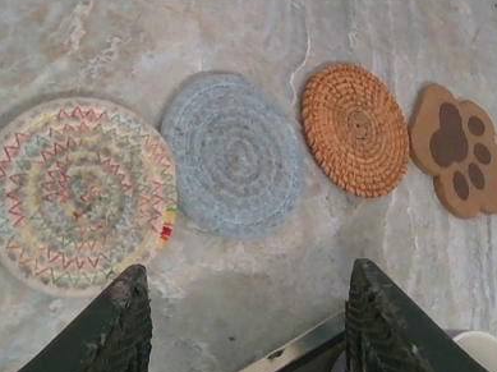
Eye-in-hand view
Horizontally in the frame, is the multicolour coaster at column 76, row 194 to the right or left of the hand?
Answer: left
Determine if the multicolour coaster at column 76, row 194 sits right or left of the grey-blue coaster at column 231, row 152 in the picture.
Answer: left
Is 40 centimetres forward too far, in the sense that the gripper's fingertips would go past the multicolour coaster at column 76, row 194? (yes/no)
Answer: Yes
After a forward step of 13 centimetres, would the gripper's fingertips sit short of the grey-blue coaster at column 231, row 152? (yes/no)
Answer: Yes
